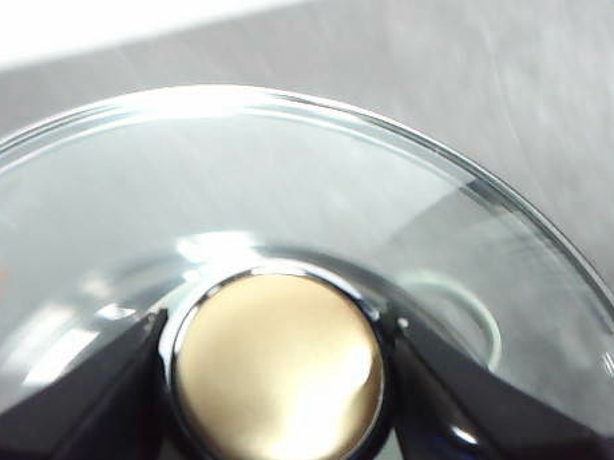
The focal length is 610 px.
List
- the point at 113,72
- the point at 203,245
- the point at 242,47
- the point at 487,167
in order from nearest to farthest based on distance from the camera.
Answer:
1. the point at 203,245
2. the point at 487,167
3. the point at 113,72
4. the point at 242,47

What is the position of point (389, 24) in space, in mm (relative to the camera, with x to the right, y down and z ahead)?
(106, -263, 773)

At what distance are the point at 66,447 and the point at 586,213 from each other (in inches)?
22.75

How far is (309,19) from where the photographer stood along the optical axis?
30.08 inches

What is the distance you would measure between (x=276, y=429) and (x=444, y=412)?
2.6cm

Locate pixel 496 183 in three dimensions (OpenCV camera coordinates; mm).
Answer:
(60, -15, 196)

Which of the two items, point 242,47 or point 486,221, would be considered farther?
point 242,47

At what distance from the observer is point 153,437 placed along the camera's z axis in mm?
114

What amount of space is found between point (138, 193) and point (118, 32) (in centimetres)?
57.4

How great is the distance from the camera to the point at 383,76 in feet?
2.288

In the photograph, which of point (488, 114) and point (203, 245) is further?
point (488, 114)

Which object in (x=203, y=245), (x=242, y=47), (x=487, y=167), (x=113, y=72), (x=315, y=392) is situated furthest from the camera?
(x=242, y=47)

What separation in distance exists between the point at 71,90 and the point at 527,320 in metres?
0.558

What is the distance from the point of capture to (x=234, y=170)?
202mm

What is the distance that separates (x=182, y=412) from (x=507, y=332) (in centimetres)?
12.4

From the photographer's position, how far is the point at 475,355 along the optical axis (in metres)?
0.194

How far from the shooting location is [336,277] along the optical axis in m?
0.118

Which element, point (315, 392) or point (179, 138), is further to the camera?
point (179, 138)

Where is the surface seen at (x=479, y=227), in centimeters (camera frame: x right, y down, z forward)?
(5.5, -0.1, 19.8)

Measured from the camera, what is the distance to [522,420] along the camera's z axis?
0.086 metres

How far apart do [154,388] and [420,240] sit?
0.374 feet

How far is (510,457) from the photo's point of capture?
0.077m

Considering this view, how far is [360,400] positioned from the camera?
0.339ft
